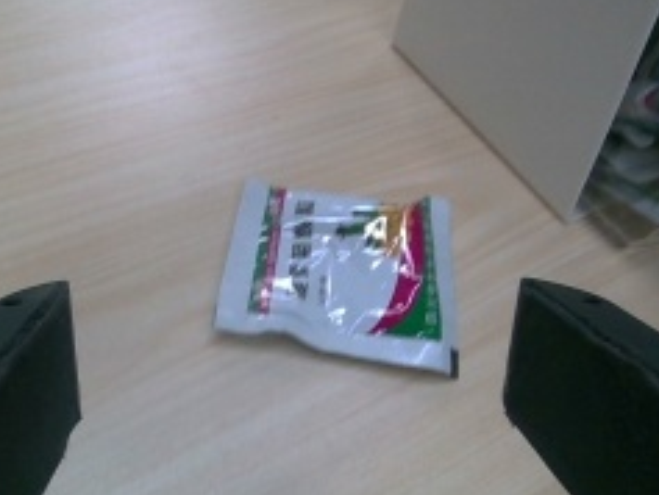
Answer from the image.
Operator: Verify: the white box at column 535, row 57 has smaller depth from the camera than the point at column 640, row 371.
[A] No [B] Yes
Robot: [A] No
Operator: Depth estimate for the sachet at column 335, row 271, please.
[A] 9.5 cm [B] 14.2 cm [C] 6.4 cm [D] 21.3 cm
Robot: [D] 21.3 cm
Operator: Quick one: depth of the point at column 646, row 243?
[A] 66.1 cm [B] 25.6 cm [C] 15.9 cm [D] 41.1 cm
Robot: [B] 25.6 cm
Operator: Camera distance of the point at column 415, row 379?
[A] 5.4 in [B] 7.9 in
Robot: [B] 7.9 in
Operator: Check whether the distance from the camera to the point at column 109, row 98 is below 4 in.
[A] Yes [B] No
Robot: [B] No
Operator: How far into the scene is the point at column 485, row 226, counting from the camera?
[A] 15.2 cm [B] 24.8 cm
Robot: [B] 24.8 cm
